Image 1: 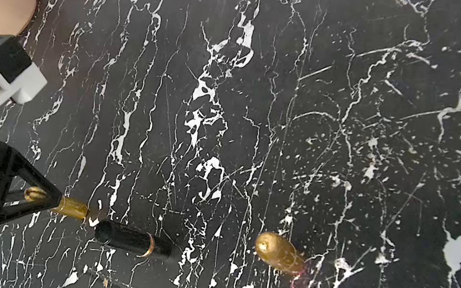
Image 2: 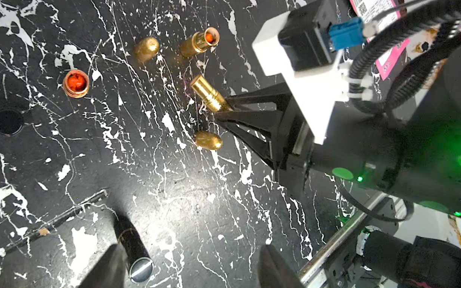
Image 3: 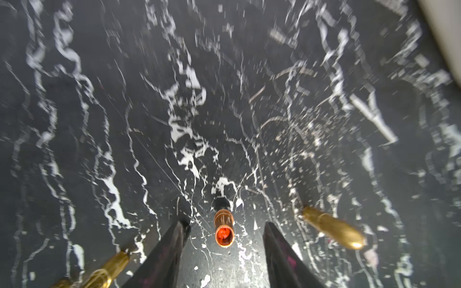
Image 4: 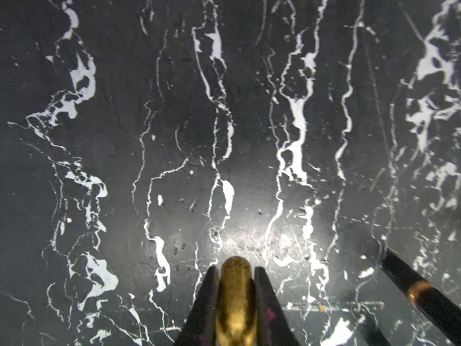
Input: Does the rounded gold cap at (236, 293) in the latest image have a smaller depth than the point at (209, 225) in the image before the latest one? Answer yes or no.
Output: yes
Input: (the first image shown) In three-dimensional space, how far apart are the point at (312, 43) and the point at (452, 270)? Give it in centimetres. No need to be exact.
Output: 20 cm
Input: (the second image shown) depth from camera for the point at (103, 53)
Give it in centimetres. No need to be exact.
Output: 23 cm
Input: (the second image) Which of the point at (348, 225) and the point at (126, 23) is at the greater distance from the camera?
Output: the point at (348, 225)
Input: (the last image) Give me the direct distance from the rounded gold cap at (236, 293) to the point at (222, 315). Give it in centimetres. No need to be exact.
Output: 1 cm
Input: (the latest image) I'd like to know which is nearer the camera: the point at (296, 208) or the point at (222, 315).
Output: the point at (222, 315)
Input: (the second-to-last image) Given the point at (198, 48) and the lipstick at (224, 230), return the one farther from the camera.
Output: the point at (198, 48)
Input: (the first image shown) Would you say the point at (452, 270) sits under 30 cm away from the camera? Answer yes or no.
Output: yes
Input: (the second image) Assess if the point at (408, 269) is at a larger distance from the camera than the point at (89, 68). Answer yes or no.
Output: yes
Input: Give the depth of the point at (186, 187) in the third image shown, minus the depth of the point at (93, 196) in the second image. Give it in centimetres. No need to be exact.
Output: -4 cm
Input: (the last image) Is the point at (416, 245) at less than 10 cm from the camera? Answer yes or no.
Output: no
